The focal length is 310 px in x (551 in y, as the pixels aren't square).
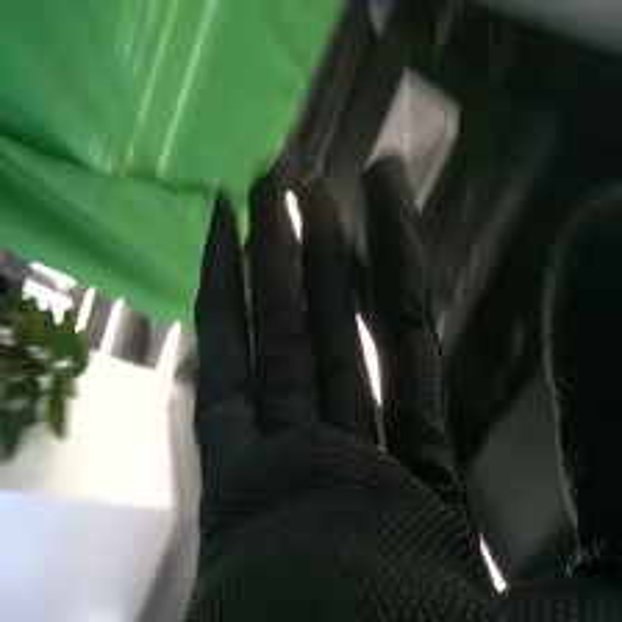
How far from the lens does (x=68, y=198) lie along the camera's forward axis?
104.4 cm

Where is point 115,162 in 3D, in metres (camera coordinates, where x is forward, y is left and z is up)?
(1.042, 0.667, 0.276)

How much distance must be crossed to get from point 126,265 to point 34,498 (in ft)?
3.781

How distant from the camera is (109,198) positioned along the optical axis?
3.521ft

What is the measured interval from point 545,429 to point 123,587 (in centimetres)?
311.2

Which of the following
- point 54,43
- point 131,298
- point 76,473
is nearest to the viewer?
point 54,43

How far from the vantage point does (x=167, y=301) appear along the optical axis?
1.295 meters

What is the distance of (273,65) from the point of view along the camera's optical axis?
3.889ft

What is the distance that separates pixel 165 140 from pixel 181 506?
1.813 metres

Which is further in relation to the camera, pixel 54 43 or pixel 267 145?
pixel 267 145

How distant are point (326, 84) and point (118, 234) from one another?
1.762 meters

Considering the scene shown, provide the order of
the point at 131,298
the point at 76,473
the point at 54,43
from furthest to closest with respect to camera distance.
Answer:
the point at 76,473, the point at 131,298, the point at 54,43

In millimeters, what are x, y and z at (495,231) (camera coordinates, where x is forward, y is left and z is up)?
(2451, -1425, 340)

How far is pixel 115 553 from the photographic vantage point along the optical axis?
207.7cm

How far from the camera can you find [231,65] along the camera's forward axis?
1.111 m

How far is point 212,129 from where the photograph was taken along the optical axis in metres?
1.148

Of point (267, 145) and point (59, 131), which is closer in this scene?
point (59, 131)

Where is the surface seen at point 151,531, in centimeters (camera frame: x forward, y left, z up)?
(219.3, 114.9, -88.5)

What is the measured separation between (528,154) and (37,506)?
135.22 inches

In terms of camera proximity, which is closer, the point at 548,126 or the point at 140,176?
the point at 140,176

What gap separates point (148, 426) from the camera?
2449 millimetres

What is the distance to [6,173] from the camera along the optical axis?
3.158 ft

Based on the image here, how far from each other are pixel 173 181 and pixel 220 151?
0.183m
